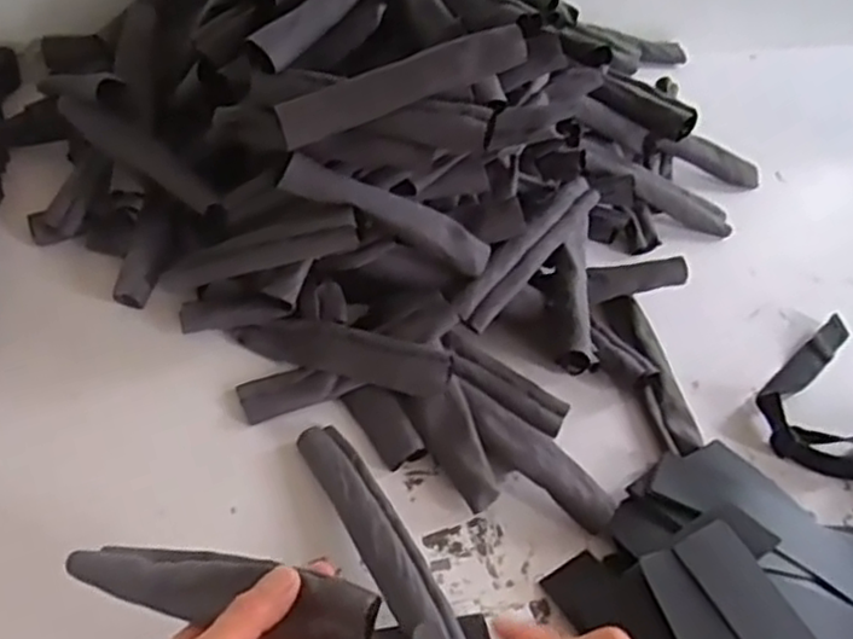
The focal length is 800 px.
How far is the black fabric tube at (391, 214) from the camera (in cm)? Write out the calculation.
Opposite edges: (286, 166), (487, 260)
Physical span ~ 17.7 cm
Span in pixels = sqrt((487 - 286)**2 + (260 - 166)**2) = 222 px
Depth = focal length * physical span / span in pixels = 800 * 17.7 / 222 = 63.8 cm
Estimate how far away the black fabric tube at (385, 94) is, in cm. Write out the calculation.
Opposite edges: (280, 128), (523, 39)
Physical span ~ 18.8 cm
Span in pixels = sqrt((523 - 280)**2 + (128 - 39)**2) = 259 px
Depth = focal length * physical span / span in pixels = 800 * 18.8 / 259 = 58.1 cm
